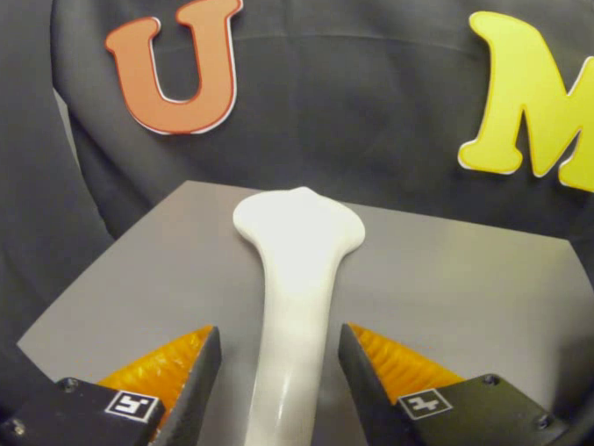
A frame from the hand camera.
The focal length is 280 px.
<question>quick check: the grey tabletop at 468,294 or the spot at pixel 104,111 closer to cam?</question>
<answer>It's the grey tabletop at 468,294.</answer>
<question>From where this photo was taken, how far away is the spot at pixel 51,212 (cm)?</question>
<answer>Close to 43.3 cm.</answer>
<question>Depth to the spot at pixel 65,95, please. Report lengths in cm.</question>
<answer>Somewhere near 35.0 cm.</answer>
<question>How far back from the lens is the spot at pixel 302,81 (cm)?</question>
<answer>Around 30.0 cm.</answer>
